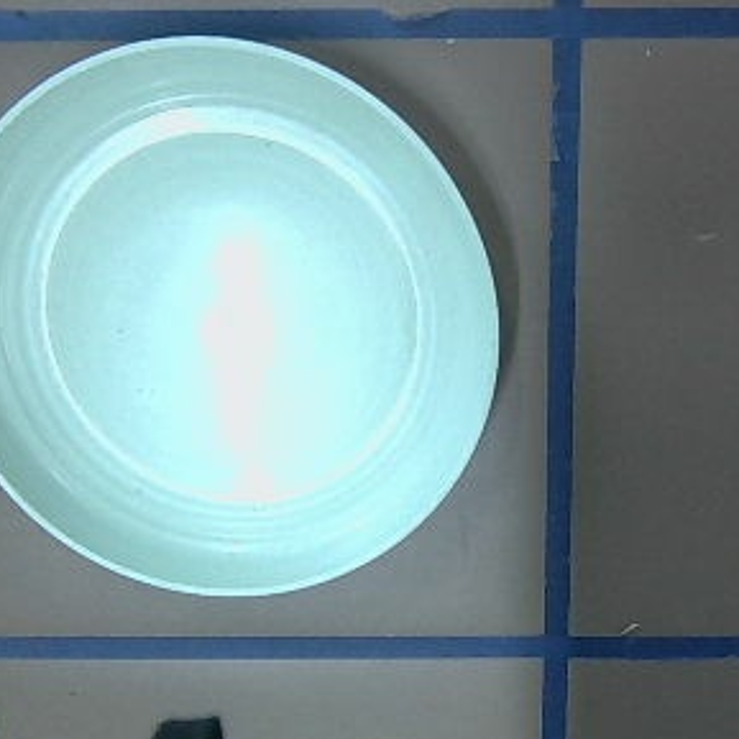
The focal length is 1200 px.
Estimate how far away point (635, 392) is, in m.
0.449
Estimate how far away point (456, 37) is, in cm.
41.0
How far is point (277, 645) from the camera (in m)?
0.482
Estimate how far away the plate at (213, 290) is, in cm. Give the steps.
True size ~ 19.9 cm
Edge pixels: (214, 39), (214, 594)
Size in pixels = 594 - 39 = 555 px
Depth = focal length * true size / size in pixels = 1200 * 19.9 / 555 = 43.0 cm
